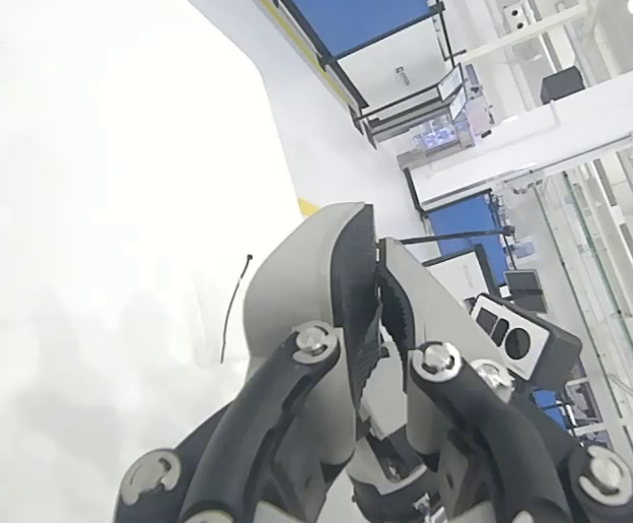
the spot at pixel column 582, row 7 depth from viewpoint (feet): 14.4
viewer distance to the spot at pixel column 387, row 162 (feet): 14.4
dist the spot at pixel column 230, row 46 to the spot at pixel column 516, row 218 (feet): 16.8
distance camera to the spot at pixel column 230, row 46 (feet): 2.1
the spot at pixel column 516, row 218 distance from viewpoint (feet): 16.7
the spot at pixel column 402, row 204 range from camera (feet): 14.2
